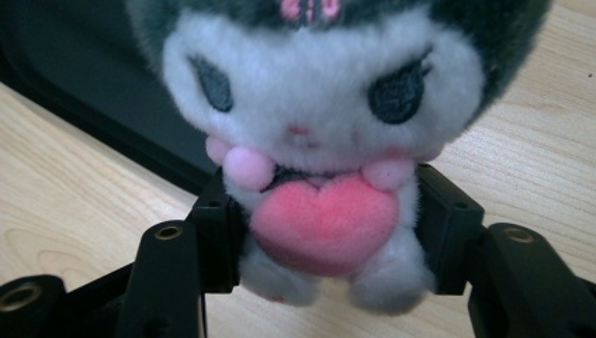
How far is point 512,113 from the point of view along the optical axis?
0.17m

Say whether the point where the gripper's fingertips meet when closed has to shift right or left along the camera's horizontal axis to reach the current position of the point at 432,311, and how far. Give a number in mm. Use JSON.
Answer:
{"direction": "right", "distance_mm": 64}

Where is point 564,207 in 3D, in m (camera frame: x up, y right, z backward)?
(-0.021, 0.142, -0.161)

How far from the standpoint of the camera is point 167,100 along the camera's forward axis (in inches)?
7.72

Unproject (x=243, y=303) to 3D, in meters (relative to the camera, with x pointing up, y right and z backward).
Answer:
(-0.078, -0.031, -0.177)

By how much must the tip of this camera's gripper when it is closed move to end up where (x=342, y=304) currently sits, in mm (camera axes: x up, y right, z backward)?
(-69, 16, -58)

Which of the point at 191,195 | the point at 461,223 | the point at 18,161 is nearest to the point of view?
the point at 461,223

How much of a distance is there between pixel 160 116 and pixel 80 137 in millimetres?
60

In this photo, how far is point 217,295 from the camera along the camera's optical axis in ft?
0.59

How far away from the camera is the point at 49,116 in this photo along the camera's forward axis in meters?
0.21

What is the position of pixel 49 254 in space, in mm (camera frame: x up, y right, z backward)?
(-56, -162, -199)

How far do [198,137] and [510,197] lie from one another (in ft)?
0.60

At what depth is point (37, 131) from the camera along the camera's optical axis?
0.688 ft

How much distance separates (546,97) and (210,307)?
22.6 cm

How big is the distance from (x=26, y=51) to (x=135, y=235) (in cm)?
15.8

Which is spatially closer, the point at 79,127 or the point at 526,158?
the point at 526,158

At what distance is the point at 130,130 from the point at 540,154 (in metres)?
0.24

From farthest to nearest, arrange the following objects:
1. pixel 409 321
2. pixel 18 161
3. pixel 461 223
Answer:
pixel 18 161 → pixel 409 321 → pixel 461 223

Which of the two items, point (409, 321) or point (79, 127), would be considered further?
point (79, 127)

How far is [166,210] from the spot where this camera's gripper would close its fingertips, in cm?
12.1

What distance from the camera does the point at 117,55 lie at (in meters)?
0.20

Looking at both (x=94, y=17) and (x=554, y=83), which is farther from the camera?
(x=94, y=17)

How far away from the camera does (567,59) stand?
169mm

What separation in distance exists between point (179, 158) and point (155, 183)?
0.02 meters

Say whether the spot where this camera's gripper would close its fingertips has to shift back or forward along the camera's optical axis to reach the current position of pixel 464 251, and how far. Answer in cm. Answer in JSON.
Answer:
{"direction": "back", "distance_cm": 4.3}

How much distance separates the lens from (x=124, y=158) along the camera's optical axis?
7.79 inches

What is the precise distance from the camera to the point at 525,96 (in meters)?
0.17
